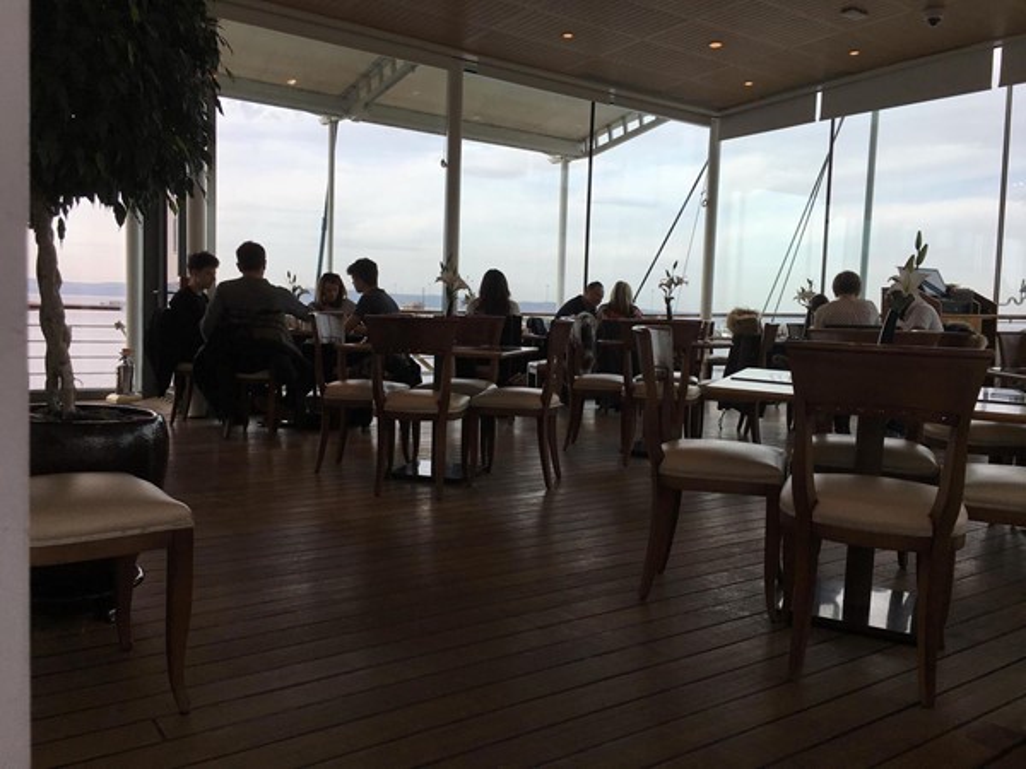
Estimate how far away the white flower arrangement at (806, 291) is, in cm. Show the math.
Edges: (813, 280), (798, 304)
Physical size ≈ 35.0 cm
Apparent size = √((813 − 798)² + (304 − 280)²) = 28 px
Focal length ≈ 790 px
Depth = focal length × physical size ÷ apparent size = 790 × 35.0 ÷ 28 = 987.5 cm
